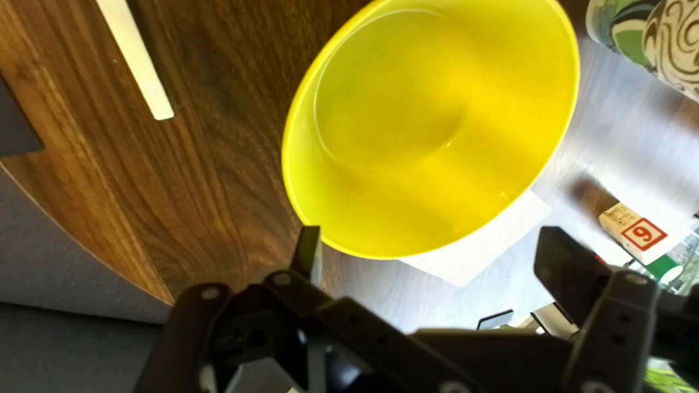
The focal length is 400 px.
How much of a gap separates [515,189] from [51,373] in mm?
1199

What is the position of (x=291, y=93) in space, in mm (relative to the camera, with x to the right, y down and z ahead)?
(-38, -65, 247)

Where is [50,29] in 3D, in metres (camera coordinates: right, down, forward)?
(-0.143, -0.080, 0.190)

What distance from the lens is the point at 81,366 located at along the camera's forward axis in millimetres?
1035

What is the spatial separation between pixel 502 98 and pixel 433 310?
10.78 inches

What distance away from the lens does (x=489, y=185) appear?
288 mm

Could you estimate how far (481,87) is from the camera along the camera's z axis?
0.269 meters

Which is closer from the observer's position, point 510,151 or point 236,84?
point 236,84

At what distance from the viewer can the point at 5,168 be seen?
222mm

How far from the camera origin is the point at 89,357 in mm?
1058

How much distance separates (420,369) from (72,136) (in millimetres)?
234

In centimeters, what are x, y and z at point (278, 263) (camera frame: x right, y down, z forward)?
(-6.2, 5.4, 33.2)

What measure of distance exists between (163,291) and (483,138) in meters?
0.269

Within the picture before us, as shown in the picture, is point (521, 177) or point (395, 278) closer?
point (521, 177)

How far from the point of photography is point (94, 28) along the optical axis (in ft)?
0.640

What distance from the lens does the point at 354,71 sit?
248 millimetres

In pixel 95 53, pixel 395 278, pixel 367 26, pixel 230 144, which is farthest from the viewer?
pixel 395 278

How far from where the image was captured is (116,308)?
1.128 meters

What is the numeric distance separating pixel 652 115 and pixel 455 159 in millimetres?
216

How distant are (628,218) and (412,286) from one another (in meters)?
0.243

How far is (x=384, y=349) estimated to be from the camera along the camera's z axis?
8.1 centimetres

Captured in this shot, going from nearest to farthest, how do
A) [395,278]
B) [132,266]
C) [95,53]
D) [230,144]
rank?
[95,53] < [230,144] < [132,266] < [395,278]

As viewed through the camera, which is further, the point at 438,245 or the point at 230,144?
the point at 438,245
